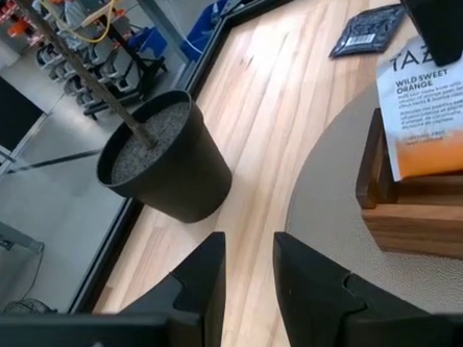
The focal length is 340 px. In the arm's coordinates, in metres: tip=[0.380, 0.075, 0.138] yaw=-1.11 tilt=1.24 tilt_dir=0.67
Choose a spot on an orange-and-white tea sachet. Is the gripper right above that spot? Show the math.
Orange-and-white tea sachet: at (452, 99)
Going straight down, the gripper lands: below the image
Error right in the image ≈ 0.100 m
Error up in the image ≈ 0.100 m
Image right, in the arm's axes = (cos(yaw), sin(yaw)) = (cos(-1.11), sin(-1.11)) = (0.445, -0.896)
Image up, in the arm's axes = (-sin(yaw), cos(yaw)) = (0.896, 0.445)
Move = error right × image right + error up × image up = 0.100 × (0.445, -0.896) + 0.100 × (0.896, 0.445) = (0.134, -0.045) m
Goal = tip + move = (0.380, 0.075) + (0.134, -0.045) = (0.514, 0.030) m
Length of the move = √(0.134² + (-0.045)²) = 0.141 m
Lined up (within 0.02 m)? 0.141 ≥ 0.02, so no
